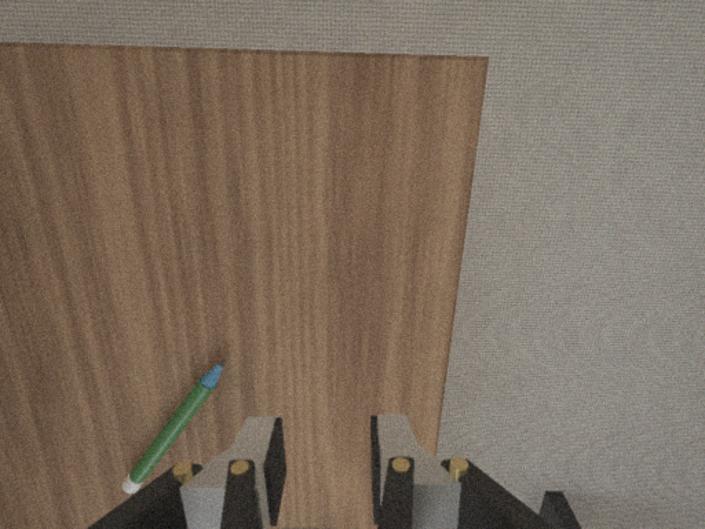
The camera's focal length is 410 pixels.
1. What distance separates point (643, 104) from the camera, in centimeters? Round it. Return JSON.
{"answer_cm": 100}
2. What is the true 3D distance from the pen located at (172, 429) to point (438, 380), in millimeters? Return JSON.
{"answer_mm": 155}
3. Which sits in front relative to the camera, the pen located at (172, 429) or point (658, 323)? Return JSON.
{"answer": "pen located at (172, 429)"}
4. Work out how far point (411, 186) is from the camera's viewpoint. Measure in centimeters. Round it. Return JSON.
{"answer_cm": 20}
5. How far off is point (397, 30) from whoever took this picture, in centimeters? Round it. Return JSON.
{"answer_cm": 95}
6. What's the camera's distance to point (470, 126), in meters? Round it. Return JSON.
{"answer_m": 0.19}
